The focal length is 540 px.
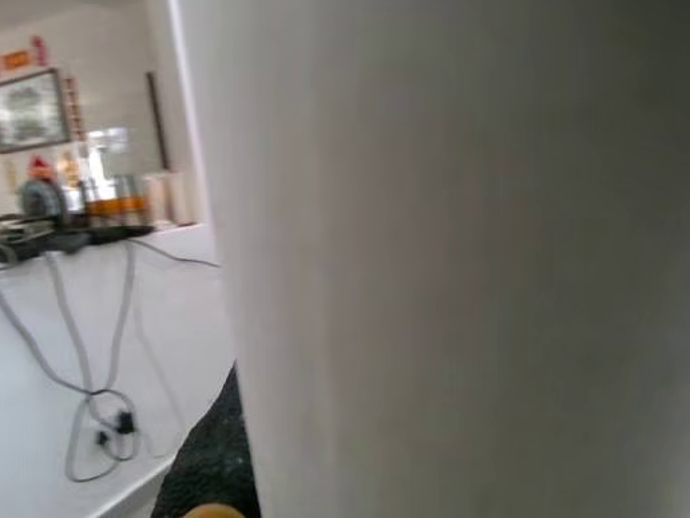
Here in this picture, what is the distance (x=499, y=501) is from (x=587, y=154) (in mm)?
35

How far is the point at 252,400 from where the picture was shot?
61 mm

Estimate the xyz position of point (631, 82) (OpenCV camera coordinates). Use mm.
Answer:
(21, -13, 39)

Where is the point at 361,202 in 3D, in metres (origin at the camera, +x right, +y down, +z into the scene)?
(0.001, -0.005, 0.045)

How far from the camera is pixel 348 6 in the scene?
0.041 meters

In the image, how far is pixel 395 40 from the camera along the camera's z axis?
4.1 centimetres

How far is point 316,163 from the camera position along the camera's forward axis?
0.046m

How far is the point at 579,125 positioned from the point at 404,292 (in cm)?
1.9

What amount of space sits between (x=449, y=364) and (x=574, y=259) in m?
0.014

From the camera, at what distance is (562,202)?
4.2 centimetres

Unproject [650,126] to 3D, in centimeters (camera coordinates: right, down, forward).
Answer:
(2.3, -1.0, 4.0)

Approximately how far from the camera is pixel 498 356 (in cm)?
4.8

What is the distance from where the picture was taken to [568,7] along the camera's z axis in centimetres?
3.8

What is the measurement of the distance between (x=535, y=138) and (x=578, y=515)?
0.130 feet

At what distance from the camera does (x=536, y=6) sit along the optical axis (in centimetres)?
3.8

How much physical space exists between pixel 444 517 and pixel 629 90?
44 mm

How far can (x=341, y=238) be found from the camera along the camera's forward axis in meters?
0.047
